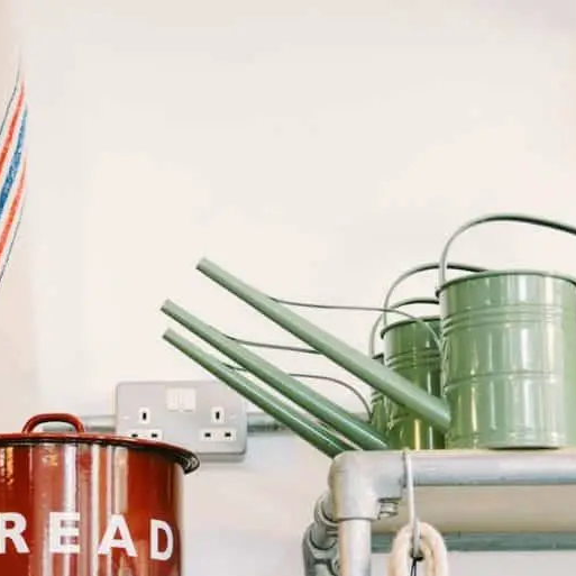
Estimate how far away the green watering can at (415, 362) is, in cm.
124.1
